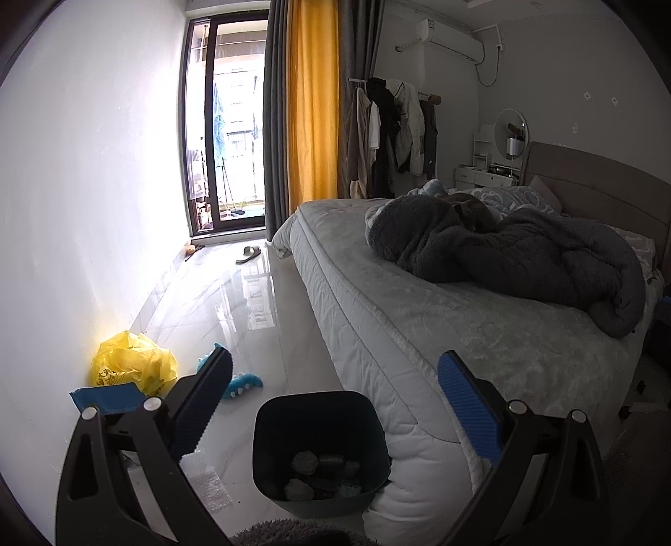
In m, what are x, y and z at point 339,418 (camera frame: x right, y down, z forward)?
(0.013, 0.294, 0.484)

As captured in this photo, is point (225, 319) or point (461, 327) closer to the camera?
point (461, 327)

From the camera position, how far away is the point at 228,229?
222.5cm

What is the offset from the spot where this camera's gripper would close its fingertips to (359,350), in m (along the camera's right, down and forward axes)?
(0.048, 0.100, 0.339)

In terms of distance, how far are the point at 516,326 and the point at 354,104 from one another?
1855 mm

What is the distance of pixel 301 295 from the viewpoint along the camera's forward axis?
1.337m

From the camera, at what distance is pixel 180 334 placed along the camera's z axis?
101.7 cm

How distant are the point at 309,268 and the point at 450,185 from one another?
221.6 centimetres

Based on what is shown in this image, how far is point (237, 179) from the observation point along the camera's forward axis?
6.971ft

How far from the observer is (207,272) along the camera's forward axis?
5.203ft

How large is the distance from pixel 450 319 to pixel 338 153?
187.5 centimetres

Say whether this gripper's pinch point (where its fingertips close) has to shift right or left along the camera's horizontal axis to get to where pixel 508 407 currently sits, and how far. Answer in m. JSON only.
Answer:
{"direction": "right", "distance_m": 0.061}

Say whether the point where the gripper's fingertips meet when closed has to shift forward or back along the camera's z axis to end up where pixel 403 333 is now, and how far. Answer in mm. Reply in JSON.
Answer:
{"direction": "forward", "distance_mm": 262}

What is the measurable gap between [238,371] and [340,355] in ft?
1.600

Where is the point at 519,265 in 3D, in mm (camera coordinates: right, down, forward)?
(426, -29, 478)

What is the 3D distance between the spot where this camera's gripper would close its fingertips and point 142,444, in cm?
10.1

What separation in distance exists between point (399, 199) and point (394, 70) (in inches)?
84.81

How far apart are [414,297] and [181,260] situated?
72.37 inches

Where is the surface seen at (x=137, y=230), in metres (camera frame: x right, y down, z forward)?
(-1.039, -0.254, 1.058)

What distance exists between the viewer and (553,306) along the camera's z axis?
43.2 centimetres

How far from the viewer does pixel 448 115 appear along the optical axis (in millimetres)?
2059

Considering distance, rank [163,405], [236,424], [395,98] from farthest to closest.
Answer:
[395,98] → [236,424] → [163,405]

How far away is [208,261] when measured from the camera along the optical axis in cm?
176.6

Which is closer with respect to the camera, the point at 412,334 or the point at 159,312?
the point at 412,334

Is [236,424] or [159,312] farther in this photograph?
[159,312]

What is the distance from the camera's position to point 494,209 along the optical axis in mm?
821

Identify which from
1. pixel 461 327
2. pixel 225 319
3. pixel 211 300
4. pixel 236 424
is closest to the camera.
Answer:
pixel 461 327
